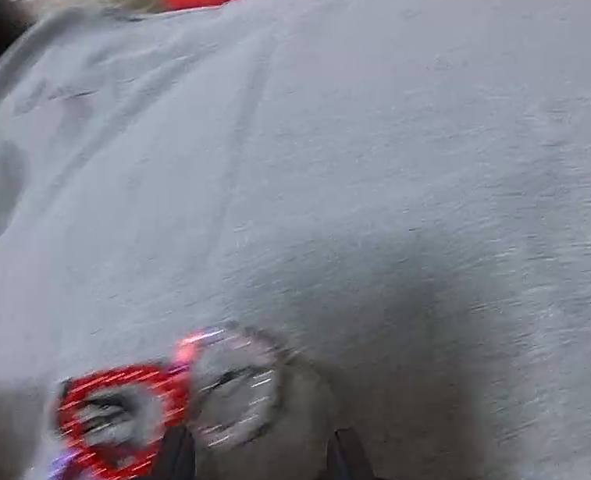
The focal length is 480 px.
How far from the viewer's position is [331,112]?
278 millimetres

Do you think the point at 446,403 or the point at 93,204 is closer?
the point at 446,403

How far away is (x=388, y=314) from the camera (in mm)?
181

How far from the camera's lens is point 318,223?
22.6cm

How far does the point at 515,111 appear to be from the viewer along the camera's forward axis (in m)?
0.216

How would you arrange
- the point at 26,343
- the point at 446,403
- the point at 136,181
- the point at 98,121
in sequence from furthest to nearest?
the point at 98,121
the point at 136,181
the point at 26,343
the point at 446,403

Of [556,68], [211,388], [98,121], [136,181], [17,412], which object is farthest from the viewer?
[98,121]

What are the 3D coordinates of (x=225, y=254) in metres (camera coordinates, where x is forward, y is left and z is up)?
(0.243, 0.036, -0.007)

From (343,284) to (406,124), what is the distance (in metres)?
0.099

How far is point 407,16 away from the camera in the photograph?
31.7 centimetres

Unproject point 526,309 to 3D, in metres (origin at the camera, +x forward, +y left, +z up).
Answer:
(0.157, -0.083, -0.022)

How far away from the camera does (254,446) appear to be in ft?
0.559

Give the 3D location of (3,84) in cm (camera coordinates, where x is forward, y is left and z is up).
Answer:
(54.1, 38.4, 22.7)

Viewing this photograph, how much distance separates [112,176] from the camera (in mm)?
370

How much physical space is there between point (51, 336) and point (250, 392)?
0.171m

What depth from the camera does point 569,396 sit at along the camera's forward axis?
0.133 metres

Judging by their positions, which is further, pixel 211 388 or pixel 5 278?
pixel 5 278

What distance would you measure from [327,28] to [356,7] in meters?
0.035

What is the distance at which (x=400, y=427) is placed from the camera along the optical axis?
0.499 ft

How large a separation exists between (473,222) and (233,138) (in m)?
0.175

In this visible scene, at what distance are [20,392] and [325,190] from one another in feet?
0.755

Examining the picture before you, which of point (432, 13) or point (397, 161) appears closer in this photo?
point (397, 161)

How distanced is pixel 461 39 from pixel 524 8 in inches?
2.21
